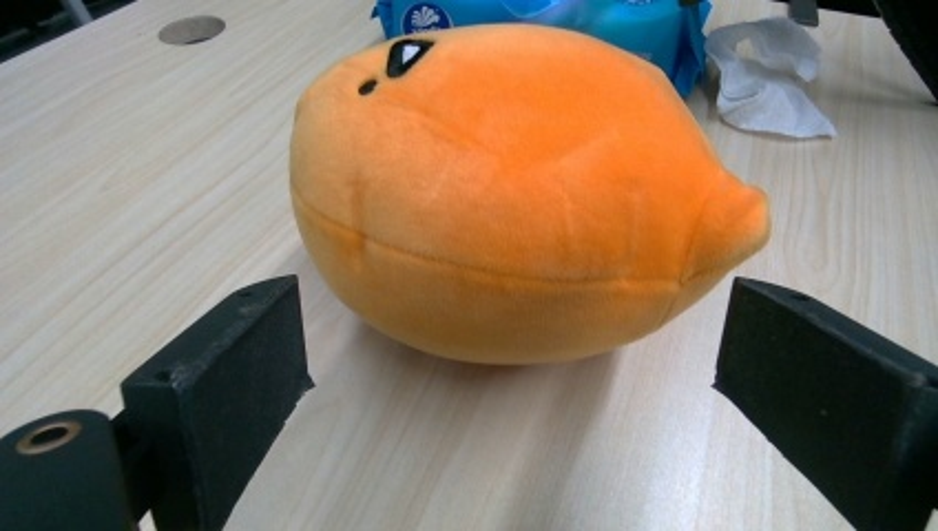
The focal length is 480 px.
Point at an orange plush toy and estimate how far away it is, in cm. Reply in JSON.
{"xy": [525, 213], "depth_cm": 12.0}
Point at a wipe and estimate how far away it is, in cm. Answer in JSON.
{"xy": [764, 105], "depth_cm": 28.7}
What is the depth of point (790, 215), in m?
0.245
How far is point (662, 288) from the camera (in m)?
0.130
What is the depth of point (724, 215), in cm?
12.5
